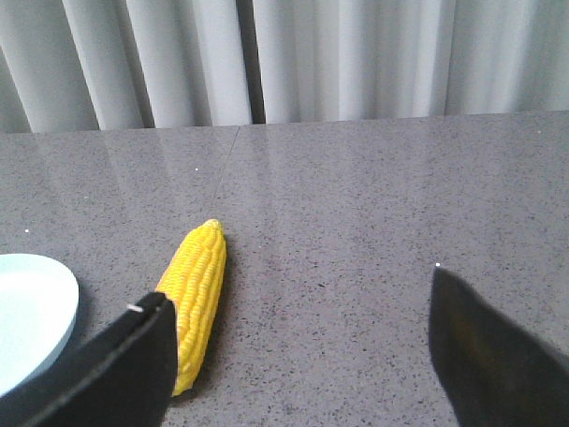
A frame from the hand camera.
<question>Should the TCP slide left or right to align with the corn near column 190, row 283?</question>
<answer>left</answer>
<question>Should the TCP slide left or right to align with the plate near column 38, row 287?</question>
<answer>left</answer>
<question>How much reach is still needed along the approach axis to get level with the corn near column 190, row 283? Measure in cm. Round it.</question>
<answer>20</answer>
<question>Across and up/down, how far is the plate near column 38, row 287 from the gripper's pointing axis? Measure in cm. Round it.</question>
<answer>left: 23, then down: 15</answer>
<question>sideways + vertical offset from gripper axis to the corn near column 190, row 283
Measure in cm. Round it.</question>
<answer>left: 8, then down: 11</answer>
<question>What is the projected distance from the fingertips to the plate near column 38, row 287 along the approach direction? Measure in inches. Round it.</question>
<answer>10</answer>
